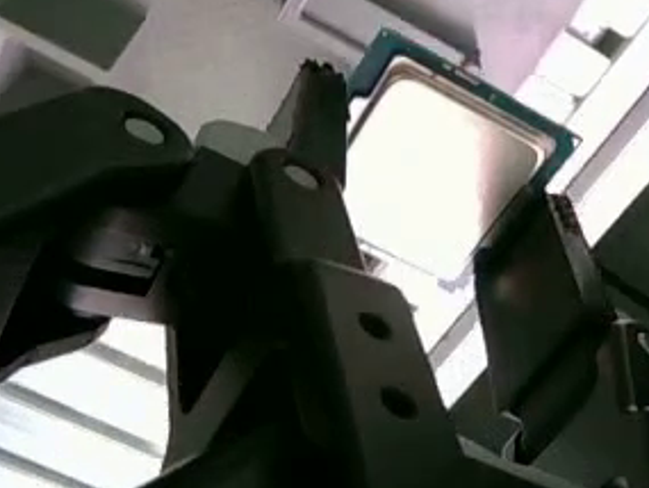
What's the 3D distance point (x=552, y=486) to the cpu at (x=440, y=160)? A rough figure will do. 71 millimeters
Say whether the cpu at (x=440, y=160) is located less than 100 millimeters from the camera that shot this. Write 1 for yes and 0 for no. 0
i need the depth for point (x=620, y=400)
A rough figure will do. 107 millimeters
Straight-line distance, point (x=347, y=23) to point (x=595, y=3)? A rough figure will do. 74 millimeters
Find the distance between point (x=595, y=3) and the camera. A rough figure will do. 261 millimeters
What's the depth to point (x=347, y=23)? A rough figure will do. 255 millimeters
What's the distance between point (x=433, y=179) and point (x=620, y=400)? A rough figure will do. 54 millimeters
Which is closer to the camera if you compare point (x=392, y=338) and point (x=33, y=92)? Point (x=392, y=338)
